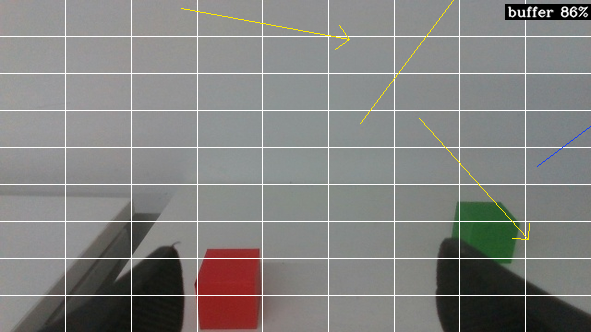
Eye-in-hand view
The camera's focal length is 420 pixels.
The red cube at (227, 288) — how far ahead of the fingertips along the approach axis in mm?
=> approximately 185 mm
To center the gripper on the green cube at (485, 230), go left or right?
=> right
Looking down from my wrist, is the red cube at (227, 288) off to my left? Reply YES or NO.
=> YES
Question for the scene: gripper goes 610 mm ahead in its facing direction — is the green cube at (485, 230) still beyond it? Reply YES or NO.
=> NO
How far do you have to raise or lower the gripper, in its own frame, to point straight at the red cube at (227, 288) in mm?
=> 151 mm down
